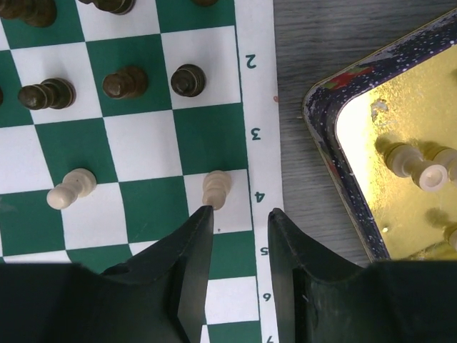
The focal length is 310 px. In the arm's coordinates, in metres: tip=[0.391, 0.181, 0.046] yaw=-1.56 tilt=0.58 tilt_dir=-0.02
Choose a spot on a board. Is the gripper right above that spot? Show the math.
Board: pixel (154, 139)
Spot straight below the gripper: (238, 191)
Gap right in the image ≈ -0.046 m
Gap up in the image ≈ 0.030 m
Image right, in the arm's axes = (cos(yaw), sin(yaw)) = (cos(-1.56), sin(-1.56)) = (0.011, -1.000)
Image up, in the arm's axes = (-sin(yaw), cos(yaw)) = (1.000, 0.011)
Move = gap right × image right + gap up × image up = -0.046 × (0.011, -1.000) + 0.030 × (1.000, 0.011) = (0.029, 0.046) m
New position = tip + move = (0.391, 0.181) + (0.029, 0.046) = (0.420, 0.227) m
Length of the move = √(0.029² + 0.046²) = 0.054 m
Lined up (within 0.02 m)? 0.054 ≥ 0.02, so no
